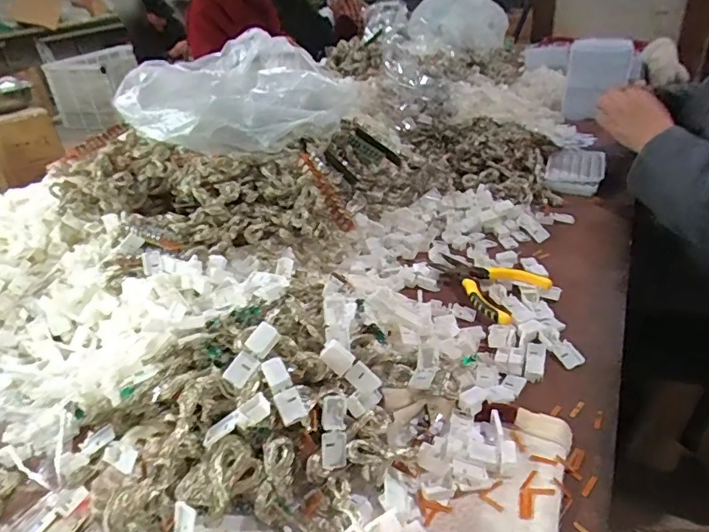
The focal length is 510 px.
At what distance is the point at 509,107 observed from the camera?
1.179 m

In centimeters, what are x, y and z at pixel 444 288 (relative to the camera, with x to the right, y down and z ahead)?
(11.4, 2.9, 65.5)

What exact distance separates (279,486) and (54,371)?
1.081 feet

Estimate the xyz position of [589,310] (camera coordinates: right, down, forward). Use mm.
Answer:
(276, 52, 603)

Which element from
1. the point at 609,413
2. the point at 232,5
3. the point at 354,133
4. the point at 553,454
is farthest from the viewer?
the point at 232,5

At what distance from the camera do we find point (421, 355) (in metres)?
0.498

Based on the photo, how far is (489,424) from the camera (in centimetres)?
46.0

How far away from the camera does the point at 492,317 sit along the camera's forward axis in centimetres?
59.3

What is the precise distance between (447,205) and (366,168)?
0.152 metres

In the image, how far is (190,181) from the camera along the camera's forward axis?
0.711m

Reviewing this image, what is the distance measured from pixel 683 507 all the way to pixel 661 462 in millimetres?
120

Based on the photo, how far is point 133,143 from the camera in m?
0.828

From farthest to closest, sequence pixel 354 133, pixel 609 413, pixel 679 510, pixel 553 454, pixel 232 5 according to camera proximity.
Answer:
pixel 232 5 > pixel 679 510 > pixel 354 133 > pixel 609 413 > pixel 553 454

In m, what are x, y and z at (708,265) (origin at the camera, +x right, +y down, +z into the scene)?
(0.472, -0.001, 0.686)

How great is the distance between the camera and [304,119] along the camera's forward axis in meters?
0.701

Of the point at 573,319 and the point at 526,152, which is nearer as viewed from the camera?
the point at 573,319

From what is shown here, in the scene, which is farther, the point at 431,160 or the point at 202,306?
the point at 431,160

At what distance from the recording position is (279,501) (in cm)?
37.9

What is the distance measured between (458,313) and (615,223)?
349mm

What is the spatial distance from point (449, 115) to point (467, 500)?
2.520 feet

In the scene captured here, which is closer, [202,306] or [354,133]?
[202,306]

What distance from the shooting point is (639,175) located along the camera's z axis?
743 millimetres

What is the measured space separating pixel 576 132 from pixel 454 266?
61.9 cm
